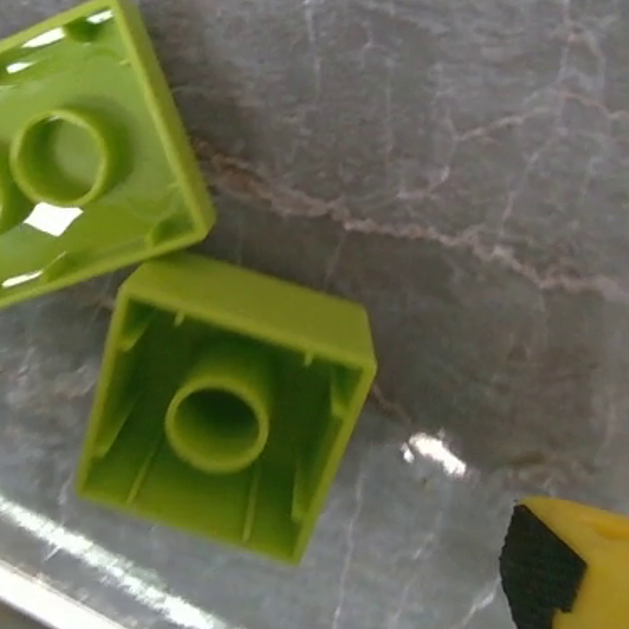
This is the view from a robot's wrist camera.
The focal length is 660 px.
Prompt: To aim at the pale strip at <7, 626>, where should the TCP go, across and up or down? Answer in a sentence.
Response: The lateral and vertical move bringing the gripper in line with the pale strip at <7, 626> is 4.5 centimetres left and 4.6 centimetres down.

Prompt: how much further forward from the gripper tips to the pale strip at <7, 626>
Answer in a sentence.
Response: In the pointing direction, the distance still to close between the jaws and the pale strip at <7, 626> is 1.8 centimetres.

